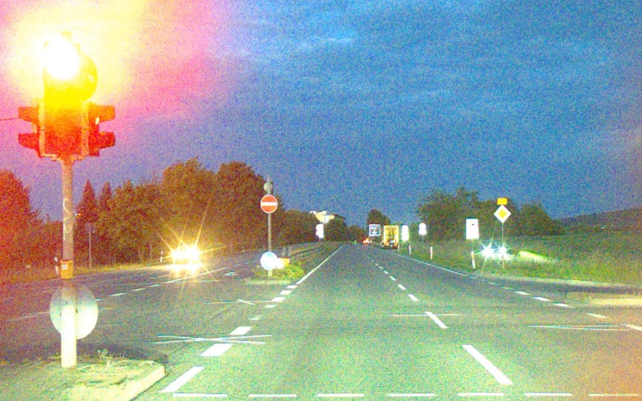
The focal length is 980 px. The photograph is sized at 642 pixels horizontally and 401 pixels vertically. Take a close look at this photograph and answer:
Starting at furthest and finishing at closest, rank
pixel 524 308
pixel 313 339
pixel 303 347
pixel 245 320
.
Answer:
pixel 524 308
pixel 245 320
pixel 313 339
pixel 303 347

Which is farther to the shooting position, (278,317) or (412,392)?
(278,317)

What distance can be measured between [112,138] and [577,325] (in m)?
10.7

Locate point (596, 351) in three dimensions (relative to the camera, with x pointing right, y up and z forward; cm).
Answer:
(391, -204, 1374)

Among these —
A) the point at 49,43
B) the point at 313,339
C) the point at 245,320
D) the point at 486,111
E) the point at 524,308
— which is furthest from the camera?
the point at 486,111

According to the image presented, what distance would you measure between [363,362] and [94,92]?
4544 millimetres

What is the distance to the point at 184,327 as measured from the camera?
1763cm

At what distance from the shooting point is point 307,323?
1844 centimetres

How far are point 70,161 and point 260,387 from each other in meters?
3.11

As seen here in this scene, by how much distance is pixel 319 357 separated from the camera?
12.9 m

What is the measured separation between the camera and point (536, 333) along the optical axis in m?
16.4

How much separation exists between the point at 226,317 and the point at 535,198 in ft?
93.2

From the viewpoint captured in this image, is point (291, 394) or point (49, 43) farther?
point (49, 43)

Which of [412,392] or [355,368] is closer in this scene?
[412,392]

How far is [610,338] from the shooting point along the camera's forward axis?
51.7 ft

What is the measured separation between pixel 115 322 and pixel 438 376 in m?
9.73

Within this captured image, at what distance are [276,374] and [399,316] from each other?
368 inches

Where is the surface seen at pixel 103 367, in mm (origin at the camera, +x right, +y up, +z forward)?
(-2358, -1738, 10751)

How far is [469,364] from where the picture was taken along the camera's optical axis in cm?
1208

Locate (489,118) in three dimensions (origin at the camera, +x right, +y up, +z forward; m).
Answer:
(7.84, 3.66, 45.66)

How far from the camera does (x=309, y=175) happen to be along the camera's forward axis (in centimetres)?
3536

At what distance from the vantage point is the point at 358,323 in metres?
18.4

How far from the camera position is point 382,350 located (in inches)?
541
